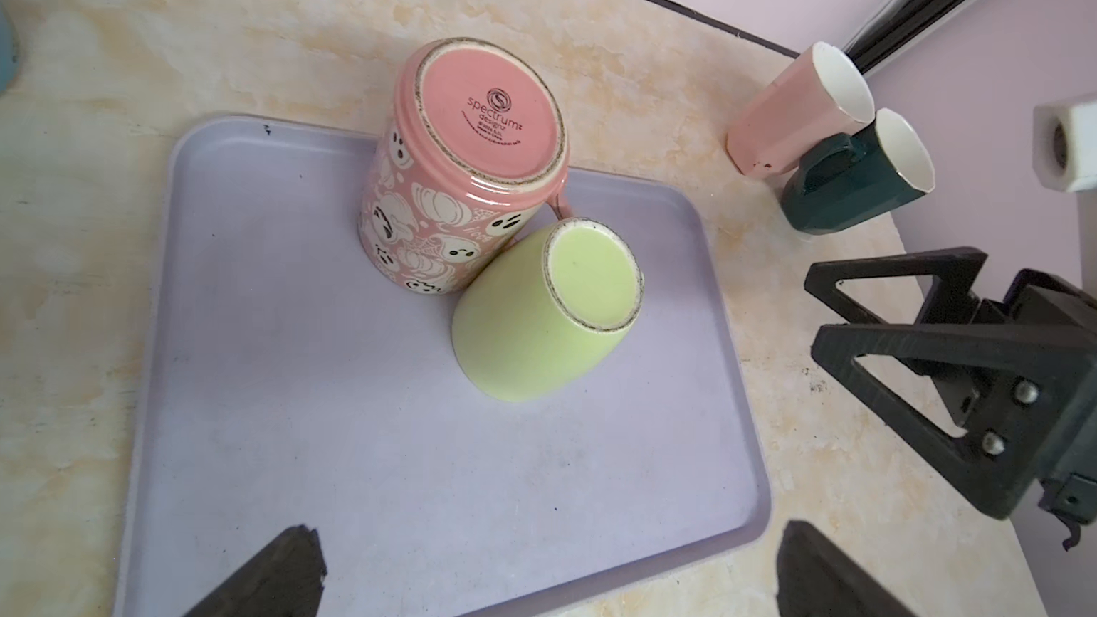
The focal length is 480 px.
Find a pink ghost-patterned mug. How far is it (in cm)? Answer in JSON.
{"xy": [473, 157], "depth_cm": 20.3}
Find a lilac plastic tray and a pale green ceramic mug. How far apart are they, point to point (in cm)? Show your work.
Lilac plastic tray: pixel (487, 510), depth ≈ 26.9 cm
Pale green ceramic mug: pixel (548, 309), depth ≈ 21.7 cm
Offset across the image ≈ 11.4 cm
Depth offset = 26.9 − 21.7 = 5.2 cm
Straight-line distance = √(offset across the image² + depth offset²) = √(11.4² + 5.2²) = 12.5 cm
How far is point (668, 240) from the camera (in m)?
0.412
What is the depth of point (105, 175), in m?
0.240
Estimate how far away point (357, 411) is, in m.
0.255
